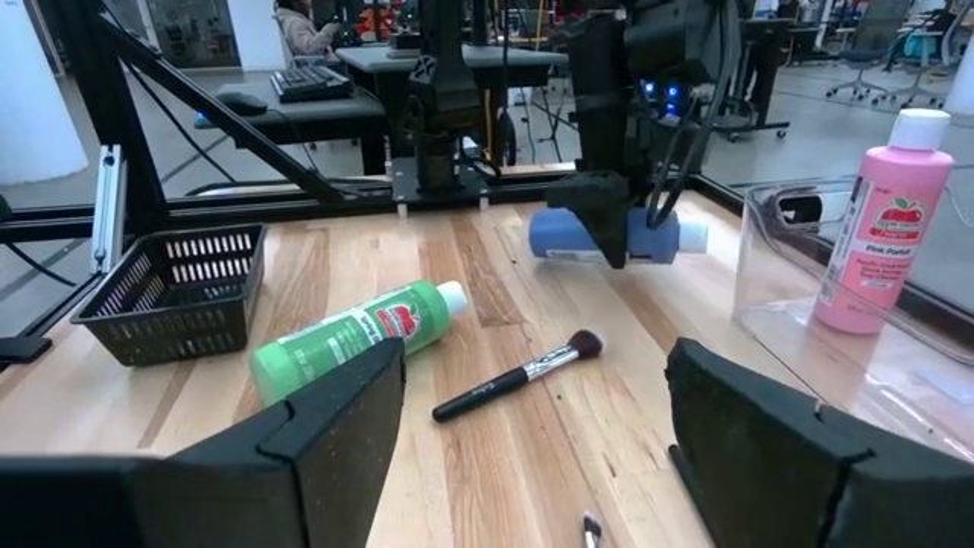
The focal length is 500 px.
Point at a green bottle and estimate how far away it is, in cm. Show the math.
Pixel: (411, 312)
Opposite edges: (254, 380), (464, 296)
Apparent size = sqrt((464 - 254)^2 + (380 - 296)^2) = 226 px
Actual size: about 16.3 cm
Depth = focal length * actual size / apparent size = 500 * 16.3 / 226 = 36.1 cm
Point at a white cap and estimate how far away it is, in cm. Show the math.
Pixel: (921, 124)
Opposite edges: (917, 148), (921, 108)
Apparent size = sqrt((921 - 917)^2 + (148 - 108)^2) = 40 px
Actual size: about 2.6 cm
Depth = focal length * actual size / apparent size = 500 * 2.6 / 40 = 32.5 cm
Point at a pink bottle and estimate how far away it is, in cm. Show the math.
Pixel: (904, 172)
Opposite edges: (846, 330), (927, 110)
Apparent size = sqrt((927 - 846)^2 + (330 - 110)^2) = 234 px
Actual size: about 16.5 cm
Depth = focal length * actual size / apparent size = 500 * 16.5 / 234 = 35.3 cm
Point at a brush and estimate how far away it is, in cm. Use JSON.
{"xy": [583, 347], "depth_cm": 36.7}
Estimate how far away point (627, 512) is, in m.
0.256
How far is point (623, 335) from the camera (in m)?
0.396
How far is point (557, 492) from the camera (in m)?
0.268
